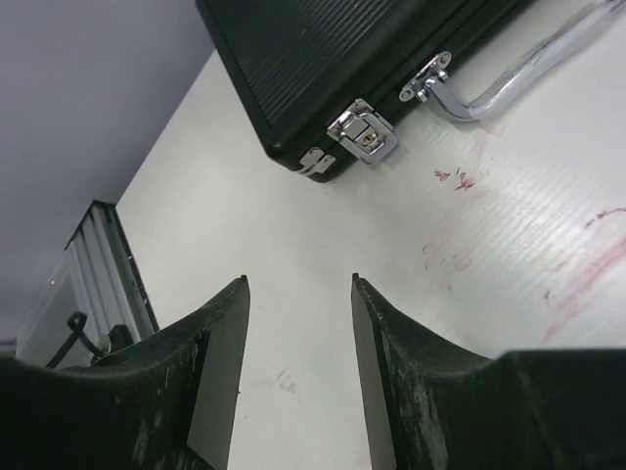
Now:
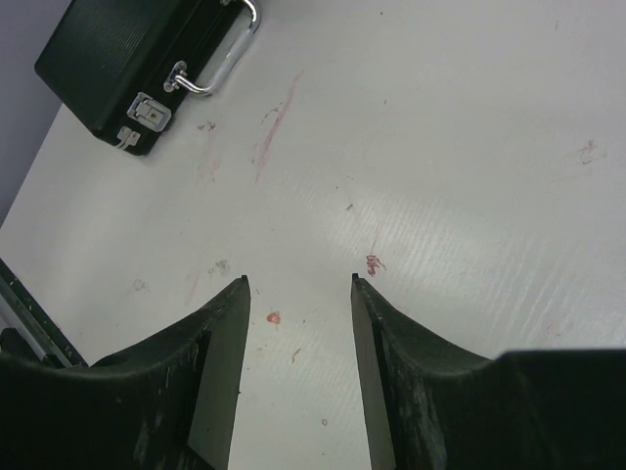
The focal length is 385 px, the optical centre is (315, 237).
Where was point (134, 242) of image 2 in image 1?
[288, 311]
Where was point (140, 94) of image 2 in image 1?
[357, 102]
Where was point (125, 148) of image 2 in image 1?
[308, 175]
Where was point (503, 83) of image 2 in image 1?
out of view
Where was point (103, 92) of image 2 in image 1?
[296, 84]
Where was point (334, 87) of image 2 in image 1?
out of view
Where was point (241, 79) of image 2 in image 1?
[551, 112]
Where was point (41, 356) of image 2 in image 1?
hidden
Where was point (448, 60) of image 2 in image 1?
out of view
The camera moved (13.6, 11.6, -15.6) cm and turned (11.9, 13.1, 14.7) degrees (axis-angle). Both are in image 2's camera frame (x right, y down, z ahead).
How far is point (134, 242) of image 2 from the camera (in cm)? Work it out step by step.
In image 1: (288, 311)
Lens distortion: small
Without the rotation = (288, 311) rotated by (-11.9, -13.1, -14.7) degrees = (225, 420)
Shift in y = 420 - 242 = 178 px
Pixels from centre = 420 - 237 = 183 px
Depth = (focal length * move down - pixels from centre * move ahead) / shift = (385 * 11.6 - 183 * (-15.6)) / 178 = (4466 - (-2854.8)) / 178 = 7320.8 / 178 = 41.1 cm
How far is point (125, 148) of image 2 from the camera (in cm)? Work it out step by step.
In image 1: (308, 175)
Lens distortion: small
Without the rotation = (308, 175) rotated by (-11.9, -13.1, -14.7) degrees = (214, 270)
Shift in y = 270 - 148 = 122 px
Pixels from centre = 270 - 237 = 33 px
Depth = (focal length * move down - pixels from centre * move ahead) / shift = (385 * 11.6 - 33 * (-15.6)) / 122 = (4466 - (-514.8)) / 122 = 4980.8 / 122 = 40.8 cm
